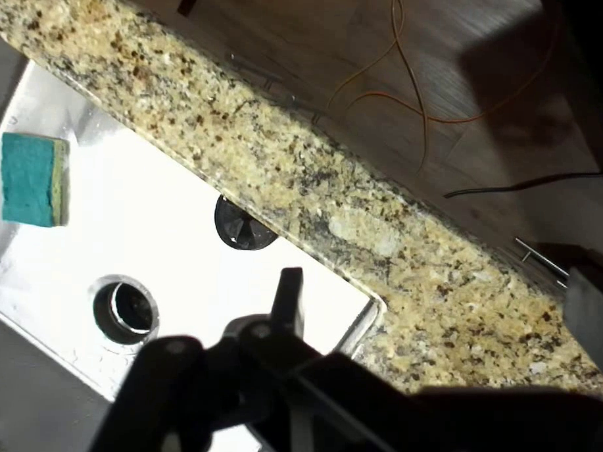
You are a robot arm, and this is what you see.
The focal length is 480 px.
the green sponge longest visible dimension: 11.0 centimetres
the green sponge grip opening: 7.5 centimetres
